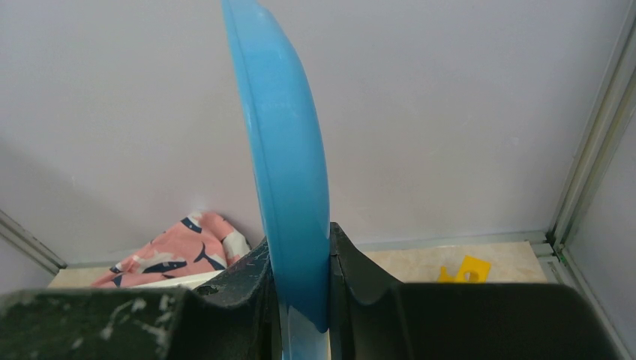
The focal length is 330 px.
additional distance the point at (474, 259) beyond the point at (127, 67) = 8.4 cm
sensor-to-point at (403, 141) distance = 53.4 cm
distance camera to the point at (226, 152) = 58.1 cm
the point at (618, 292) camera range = 50.1 cm
